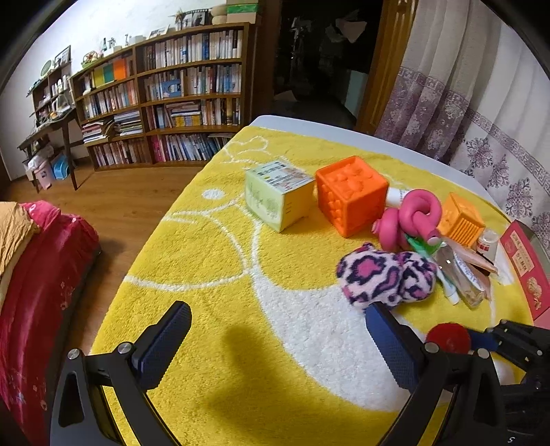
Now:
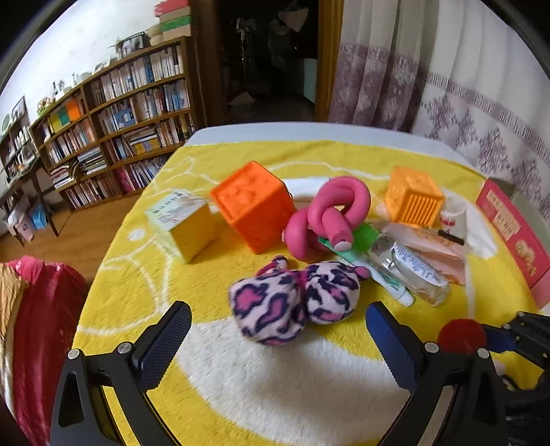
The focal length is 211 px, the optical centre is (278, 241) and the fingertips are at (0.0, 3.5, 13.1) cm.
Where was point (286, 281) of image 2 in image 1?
[396, 259]
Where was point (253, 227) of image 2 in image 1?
[354, 212]
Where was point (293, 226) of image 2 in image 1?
[386, 220]
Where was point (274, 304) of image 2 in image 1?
[391, 274]
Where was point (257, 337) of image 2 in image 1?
[371, 302]
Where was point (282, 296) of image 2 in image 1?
[396, 269]
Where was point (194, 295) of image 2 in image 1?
[289, 263]
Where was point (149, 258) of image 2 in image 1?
[231, 219]
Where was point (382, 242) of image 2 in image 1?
[445, 247]
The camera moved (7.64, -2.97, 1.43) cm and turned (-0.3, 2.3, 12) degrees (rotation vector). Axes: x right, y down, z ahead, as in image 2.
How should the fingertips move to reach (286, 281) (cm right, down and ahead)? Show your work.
Match in image 1: (396, 259)
Lens distortion: too large to triangulate
Depth: about 12.6 cm
Right of the camera = (x - centre x) * depth / focal length = (286 - 278) * 12.6 / 211 = 0.5 cm
Down from the camera = (y - centre y) * depth / focal length = (281 - 241) * 12.6 / 211 = 2.4 cm
From the fingertips = (right, down, depth) - fingertips = (0.5, 2.4, 12.6) - (0.0, 3.5, 13.1) = (0.5, -1.1, -0.5) cm
Would the fingertips close on that exact spot? maybe
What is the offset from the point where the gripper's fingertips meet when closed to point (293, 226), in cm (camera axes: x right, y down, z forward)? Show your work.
Match in image 1: (386, 220)
Lens distortion: too large to triangulate
Depth: about 16.4 cm
Right of the camera = (x - centre x) * depth / focal length = (293 - 278) * 16.4 / 211 = 1.2 cm
Down from the camera = (y - centre y) * depth / focal length = (226 - 241) * 16.4 / 211 = -1.2 cm
From the fingertips = (right, down, depth) - fingertips = (1.2, -1.2, 16.4) - (0.0, 3.5, 13.1) = (1.2, -4.7, 3.3) cm
Would the fingertips close on that exact spot? no
